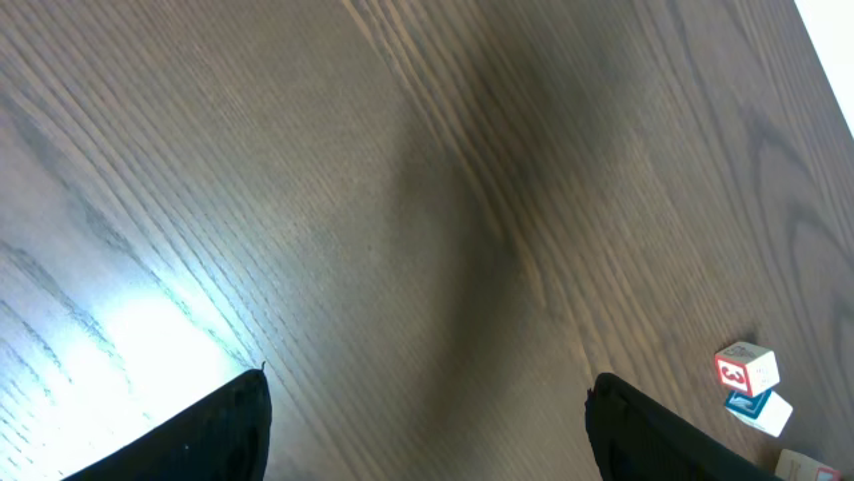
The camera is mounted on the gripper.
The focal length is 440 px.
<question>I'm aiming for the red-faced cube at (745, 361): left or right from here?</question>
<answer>right</answer>
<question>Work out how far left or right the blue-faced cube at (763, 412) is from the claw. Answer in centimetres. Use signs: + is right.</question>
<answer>+27.6</answer>
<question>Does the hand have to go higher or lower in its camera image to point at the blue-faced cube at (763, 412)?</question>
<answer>down</answer>
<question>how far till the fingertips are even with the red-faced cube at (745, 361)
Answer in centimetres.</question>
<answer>20.3</answer>
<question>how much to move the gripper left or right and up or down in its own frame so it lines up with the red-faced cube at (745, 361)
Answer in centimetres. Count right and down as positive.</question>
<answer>+25.9, +17.2</answer>
